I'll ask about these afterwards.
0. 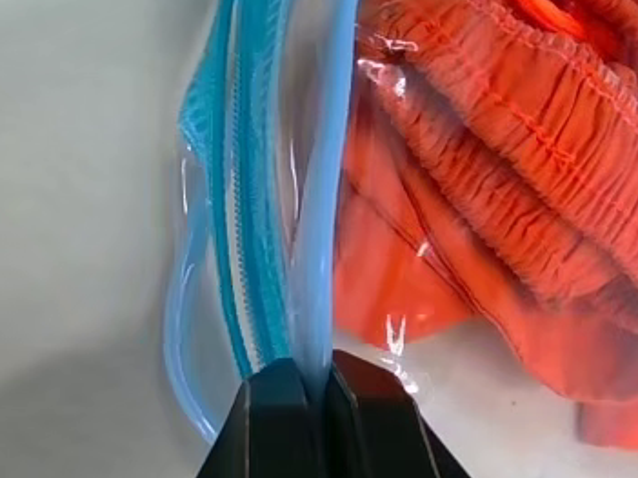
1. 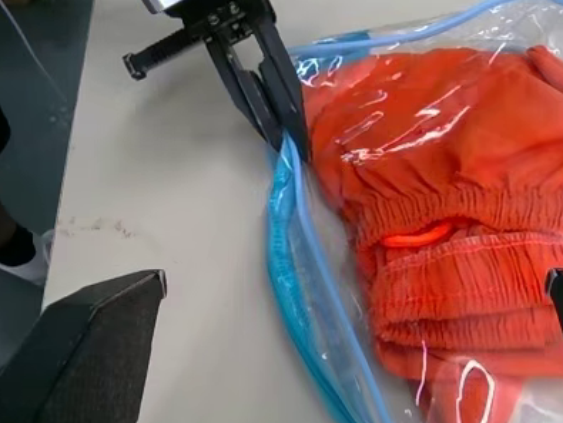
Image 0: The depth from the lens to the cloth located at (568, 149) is 5.2 inches.
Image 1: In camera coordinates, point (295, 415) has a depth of 8.5 inches.
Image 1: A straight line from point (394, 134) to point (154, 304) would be 7.5 inches long.
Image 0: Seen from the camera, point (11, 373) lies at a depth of 4.8 inches.
